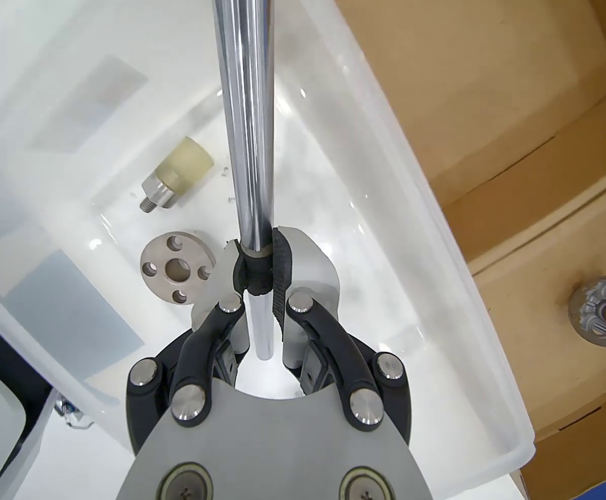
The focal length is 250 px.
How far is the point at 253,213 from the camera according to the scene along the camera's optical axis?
101 millimetres

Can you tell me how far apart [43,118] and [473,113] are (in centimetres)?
30.0

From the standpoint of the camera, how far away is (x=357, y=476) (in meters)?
0.051

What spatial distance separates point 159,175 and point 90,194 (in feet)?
0.202

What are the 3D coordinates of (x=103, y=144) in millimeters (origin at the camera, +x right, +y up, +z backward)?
(-143, 74, -157)

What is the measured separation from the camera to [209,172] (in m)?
0.168

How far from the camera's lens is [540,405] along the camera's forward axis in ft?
0.848

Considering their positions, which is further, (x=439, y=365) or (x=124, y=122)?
(x=439, y=365)

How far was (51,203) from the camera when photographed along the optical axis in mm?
168

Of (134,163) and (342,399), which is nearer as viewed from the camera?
(342,399)

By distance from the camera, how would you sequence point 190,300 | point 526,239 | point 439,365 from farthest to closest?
point 439,365 → point 190,300 → point 526,239

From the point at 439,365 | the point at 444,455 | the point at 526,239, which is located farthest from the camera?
the point at 444,455

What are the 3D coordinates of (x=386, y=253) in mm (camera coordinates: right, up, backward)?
(63, -3, -194)

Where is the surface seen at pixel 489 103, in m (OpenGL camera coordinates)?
(0.126, 0.098, -0.157)

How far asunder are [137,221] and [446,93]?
9.48 inches

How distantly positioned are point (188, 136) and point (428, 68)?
166 millimetres

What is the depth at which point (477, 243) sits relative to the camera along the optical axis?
0.143 m

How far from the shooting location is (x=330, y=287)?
0.326 feet

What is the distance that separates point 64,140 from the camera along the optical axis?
154 millimetres

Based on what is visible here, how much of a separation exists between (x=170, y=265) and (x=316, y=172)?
125 millimetres

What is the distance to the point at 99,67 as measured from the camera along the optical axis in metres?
0.139

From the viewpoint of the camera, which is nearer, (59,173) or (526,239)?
(526,239)

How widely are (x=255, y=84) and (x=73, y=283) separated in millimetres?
237
